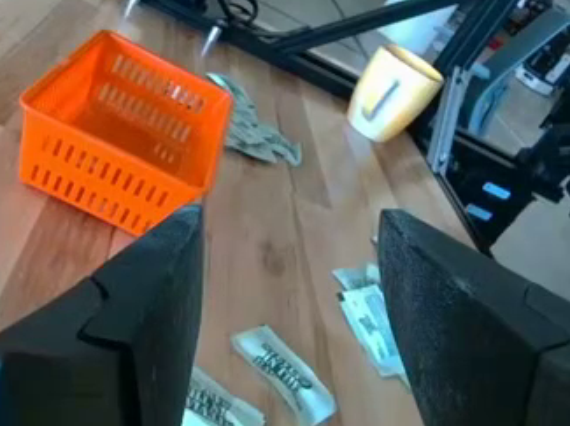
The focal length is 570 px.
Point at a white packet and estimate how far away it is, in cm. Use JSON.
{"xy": [256, 344], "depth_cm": 31.7}
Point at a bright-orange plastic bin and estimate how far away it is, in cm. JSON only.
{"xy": [125, 125], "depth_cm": 44.0}
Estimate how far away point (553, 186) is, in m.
0.872
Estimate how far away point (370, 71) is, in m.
0.676
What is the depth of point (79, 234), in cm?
32.3
